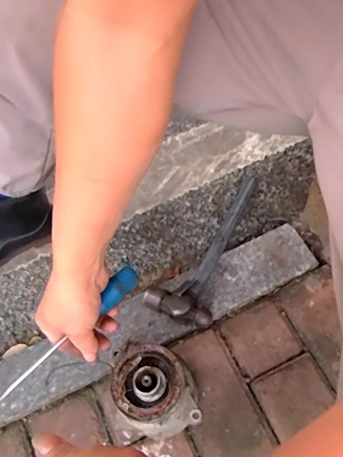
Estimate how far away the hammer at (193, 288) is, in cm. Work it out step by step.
Edges: (246, 177), (197, 327)
True size parallel to the image plane ≈ 29.2 cm
Apparent size = √((246 - 197)² + (327 - 177)²) = 158 px
Focal length ≈ 410 px
Depth = focal length × true size / apparent size = 410 × 29.2 / 158 = 75.8 cm
